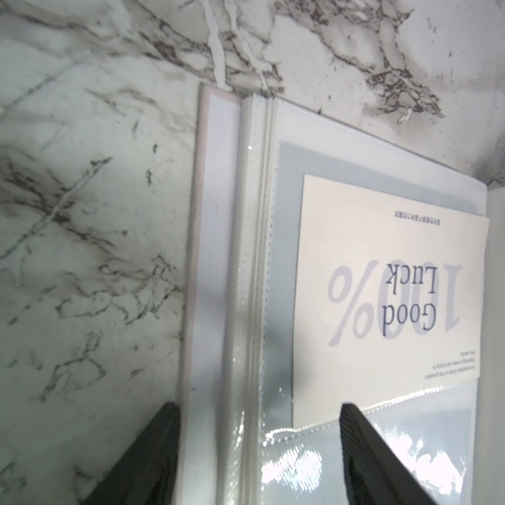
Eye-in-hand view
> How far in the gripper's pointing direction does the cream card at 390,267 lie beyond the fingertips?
50 mm
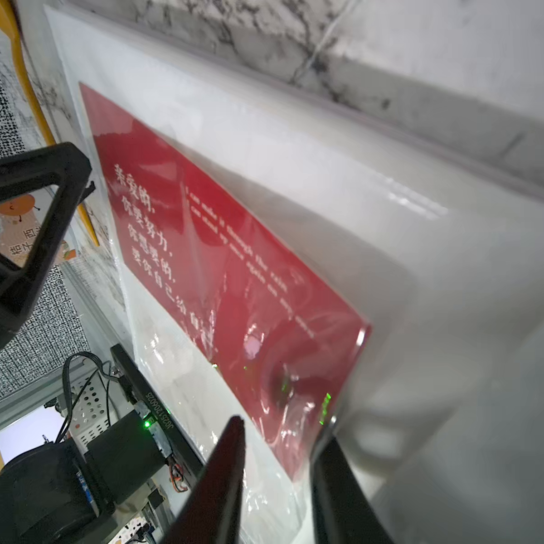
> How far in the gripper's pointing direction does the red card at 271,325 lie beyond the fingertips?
15 mm
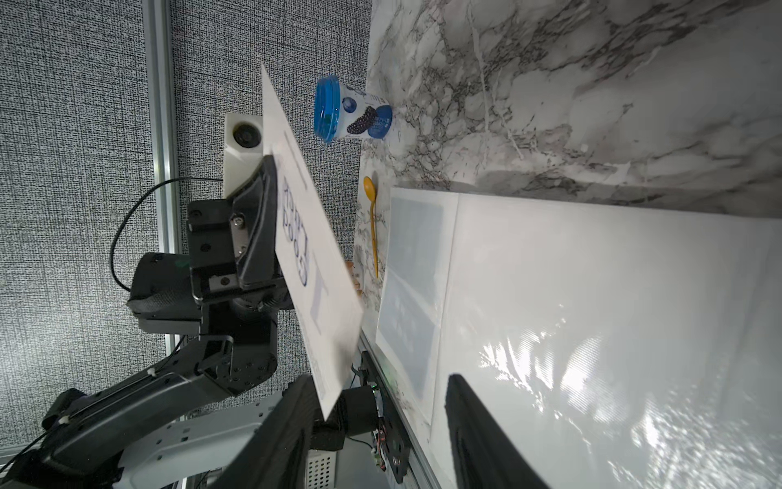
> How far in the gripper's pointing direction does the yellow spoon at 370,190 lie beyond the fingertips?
438 mm
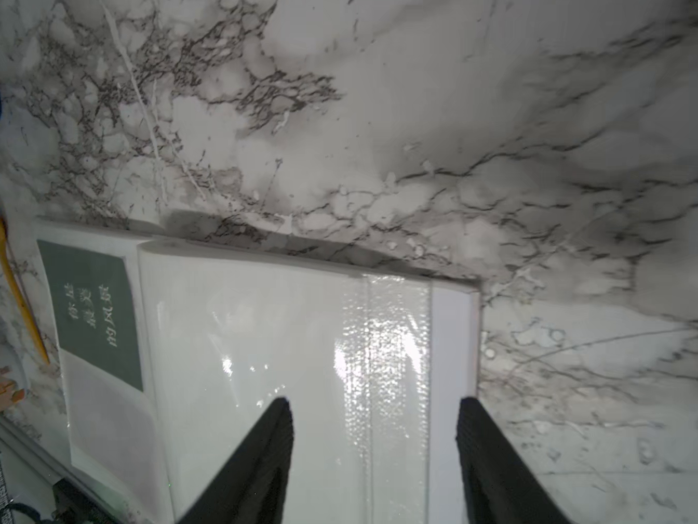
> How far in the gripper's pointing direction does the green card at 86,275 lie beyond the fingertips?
179 mm
